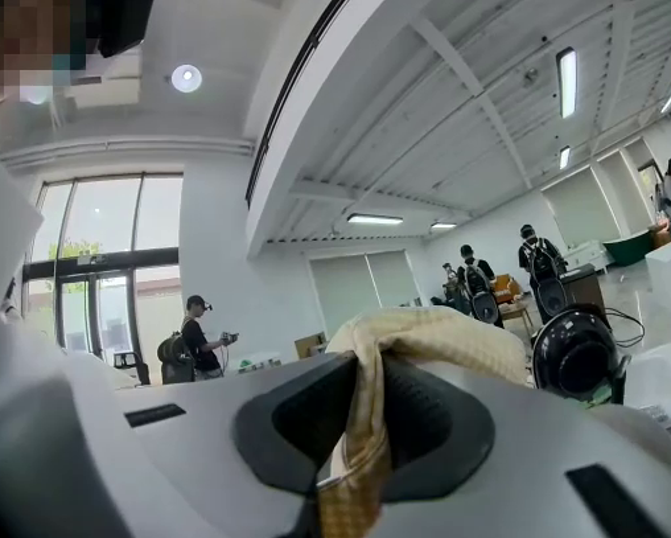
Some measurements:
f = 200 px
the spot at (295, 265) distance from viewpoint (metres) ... 4.035
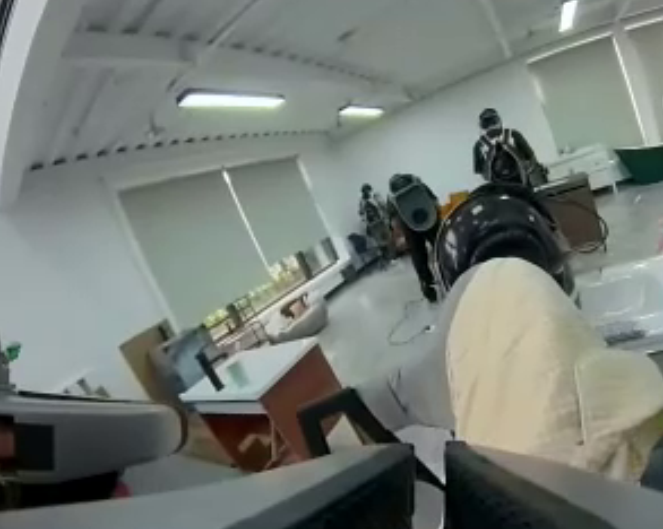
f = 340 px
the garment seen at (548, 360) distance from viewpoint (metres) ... 0.184
